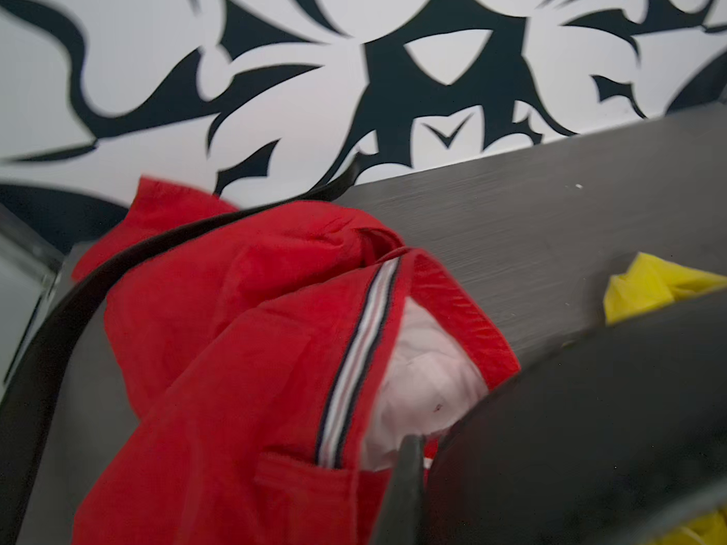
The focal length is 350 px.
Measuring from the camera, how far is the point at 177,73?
0.422 meters

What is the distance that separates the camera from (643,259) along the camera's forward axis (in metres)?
0.317

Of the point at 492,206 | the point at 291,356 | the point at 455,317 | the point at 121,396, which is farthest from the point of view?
the point at 492,206

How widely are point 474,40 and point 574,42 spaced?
16.8 centimetres

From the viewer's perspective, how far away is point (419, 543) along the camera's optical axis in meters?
0.065

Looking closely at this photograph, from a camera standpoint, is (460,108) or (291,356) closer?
(291,356)

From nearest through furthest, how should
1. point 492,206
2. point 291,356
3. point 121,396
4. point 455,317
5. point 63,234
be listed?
point 291,356, point 455,317, point 121,396, point 492,206, point 63,234

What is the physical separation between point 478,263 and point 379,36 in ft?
0.954

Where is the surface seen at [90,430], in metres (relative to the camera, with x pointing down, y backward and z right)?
(0.144, -0.400, -0.262)

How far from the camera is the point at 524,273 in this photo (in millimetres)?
405

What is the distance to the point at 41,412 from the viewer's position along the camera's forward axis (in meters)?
0.407

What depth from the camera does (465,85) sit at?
0.480m

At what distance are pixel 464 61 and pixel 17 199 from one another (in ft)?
1.901

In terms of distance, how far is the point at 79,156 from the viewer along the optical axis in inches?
18.41

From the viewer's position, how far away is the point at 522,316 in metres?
0.372

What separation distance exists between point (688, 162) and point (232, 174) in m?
0.697

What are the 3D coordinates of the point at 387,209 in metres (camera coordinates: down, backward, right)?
(-0.089, -0.516, 0.040)

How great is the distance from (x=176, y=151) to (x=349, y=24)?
0.261 meters

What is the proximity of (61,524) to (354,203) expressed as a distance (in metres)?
0.425

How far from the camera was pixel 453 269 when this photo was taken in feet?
1.405

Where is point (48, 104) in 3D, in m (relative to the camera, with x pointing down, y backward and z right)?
(-0.167, -0.425, -0.324)

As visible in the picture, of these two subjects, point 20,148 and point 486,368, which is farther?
point 20,148

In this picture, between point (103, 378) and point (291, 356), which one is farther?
point (103, 378)
